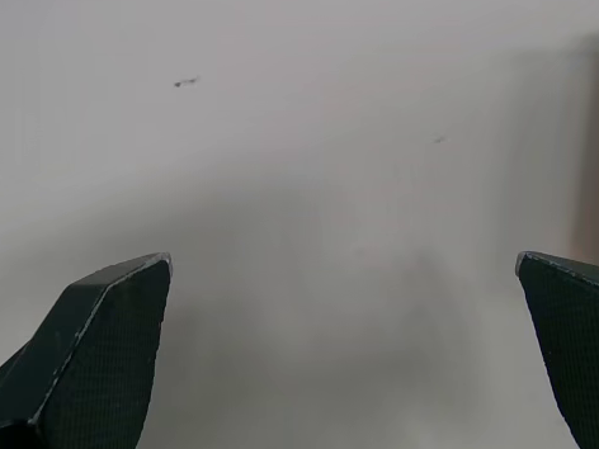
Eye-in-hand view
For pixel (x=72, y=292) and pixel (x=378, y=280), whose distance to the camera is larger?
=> Pixel (x=378, y=280).
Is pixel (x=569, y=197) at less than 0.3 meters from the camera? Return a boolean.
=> True
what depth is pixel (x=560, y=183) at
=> Roughly 0.165 meters.
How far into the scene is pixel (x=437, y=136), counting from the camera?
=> Roughly 0.179 meters.
